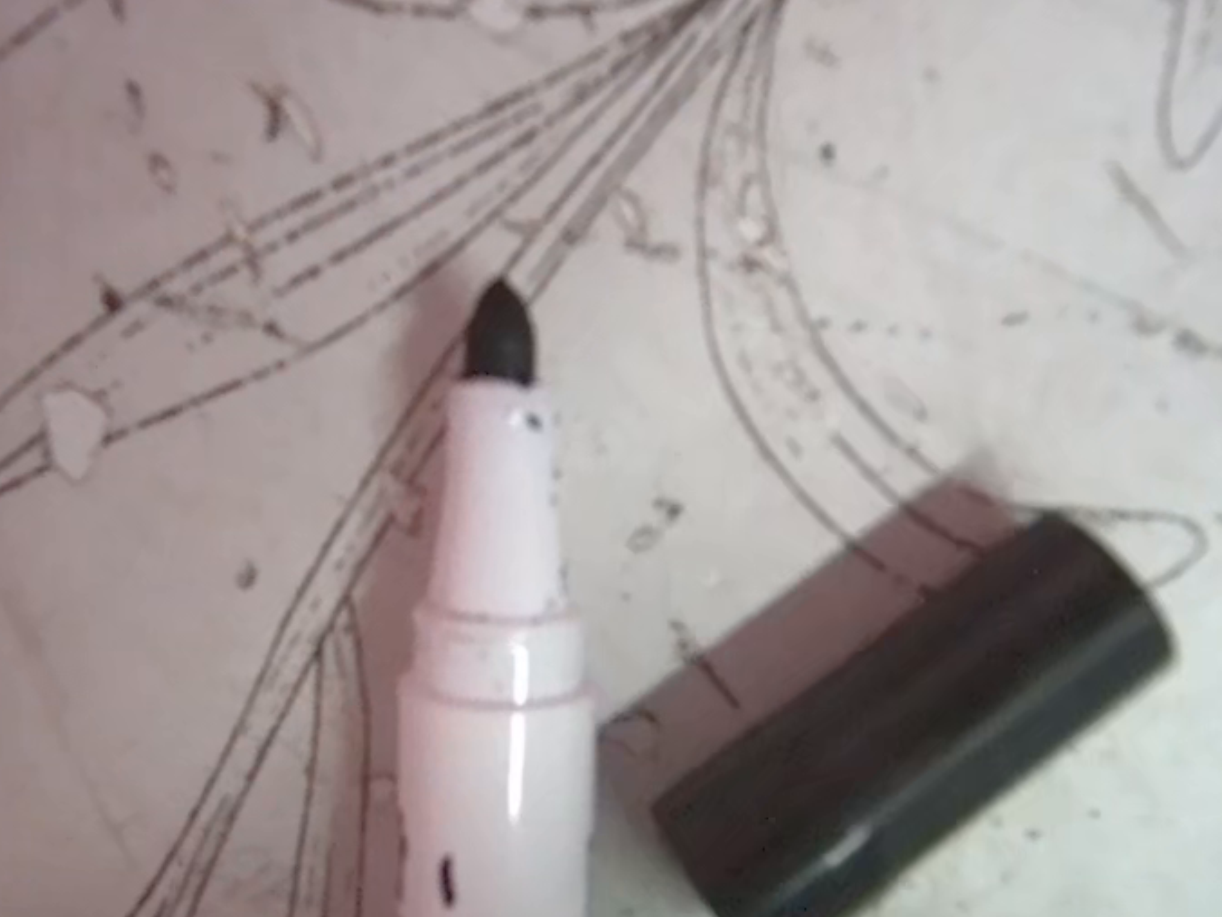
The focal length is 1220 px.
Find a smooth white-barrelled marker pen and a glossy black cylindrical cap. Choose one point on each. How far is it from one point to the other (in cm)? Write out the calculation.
Smooth white-barrelled marker pen: at (498, 718), depth: about 8.0 cm
Glossy black cylindrical cap: at (906, 740), depth: about 8.3 cm
Difference in the image plane: about 2.8 cm
Depth difference = 8.3 - 8.0 = 0.3 cm
Straight-line distance = sqrt(difference in the image plane^2 + depth difference^2) = sqrt(2.8^2 + 0.3^2) = 2.8 cm
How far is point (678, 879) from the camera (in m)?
0.093
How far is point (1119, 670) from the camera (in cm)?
8.3
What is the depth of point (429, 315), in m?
0.089
